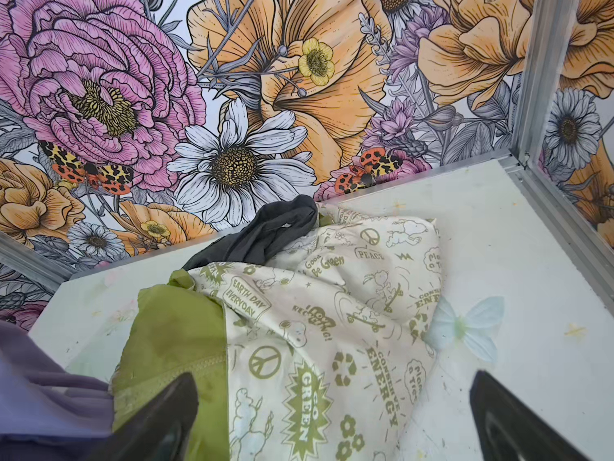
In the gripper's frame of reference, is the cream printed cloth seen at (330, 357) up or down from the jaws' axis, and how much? It's 5.6 in down.
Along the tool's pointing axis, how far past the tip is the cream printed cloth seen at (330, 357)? 5.1 in from the fingertips.
